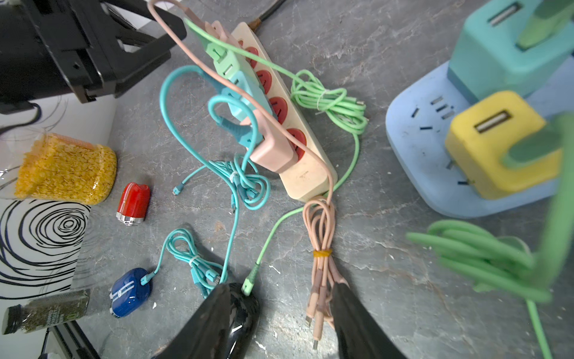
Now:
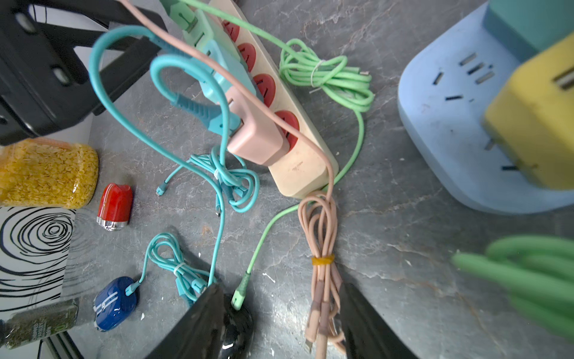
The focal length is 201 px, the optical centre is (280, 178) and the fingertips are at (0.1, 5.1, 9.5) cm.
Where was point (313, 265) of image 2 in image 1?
[313, 257]
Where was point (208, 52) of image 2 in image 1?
[236, 80]
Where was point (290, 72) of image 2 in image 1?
[300, 96]
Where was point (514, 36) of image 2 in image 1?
[465, 88]
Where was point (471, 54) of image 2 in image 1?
[439, 96]
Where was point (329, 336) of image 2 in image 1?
[325, 315]
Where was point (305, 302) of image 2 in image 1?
[306, 290]
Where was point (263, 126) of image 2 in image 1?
[279, 141]
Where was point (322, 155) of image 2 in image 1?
[325, 166]
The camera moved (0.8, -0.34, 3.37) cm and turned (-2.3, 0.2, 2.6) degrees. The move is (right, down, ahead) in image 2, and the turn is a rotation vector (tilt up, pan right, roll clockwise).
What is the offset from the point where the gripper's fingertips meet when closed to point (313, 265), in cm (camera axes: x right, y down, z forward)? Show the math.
In image 1: (313, 257)
Lens distortion: small
Corrected for the turn = (313, 257) rotated by (2.3, -0.2, -2.6) degrees = (315, 246)
Disparity in y = 246 - 265 = -19 px
Pixels from centre = 246 - 178 = 68 px
Depth = (focal length * move down - pixels from centre * move ahead) / disparity = (201 * (-0.34) - 68 * 3.37) / (-19) = (-68.34 - 229.16) / (-19) = -297.5 / (-19) = 15.7 cm
Right of the camera: about 2.5 cm
Down from the camera: about 6.3 cm
Offset = (right, down, depth) - fingertips = (2.5, 6.3, 15.7) - (0.1, 5.1, 9.5) = (2.4, 1.2, 6.2) cm
Between the fingers? no
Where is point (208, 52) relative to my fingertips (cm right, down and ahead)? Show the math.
In image 1: (236, 80)
Lens distortion: small
Corrected for the turn = (236, 80) rotated by (2.3, -0.2, -2.6) degrees = (230, 72)
Disparity in x = 230 - 208 = 22 px
Pixels from centre = 230 - 280 = -50 px
Depth = (focal length * move right - pixels from centre * move ahead) / disparity = (201 * 0.8 - (-50) * 3.37) / 22 = (160.8 - (-168.5)) / 22 = 329.3 / 22 = 15.0 cm
Right of the camera: about -5.4 cm
Down from the camera: about -8.8 cm
Offset = (right, down, depth) - fingertips = (-5.4, -8.8, 15.0) - (0.1, 5.1, 9.5) = (-5.5, -13.9, 5.5) cm
Between the fingers? no
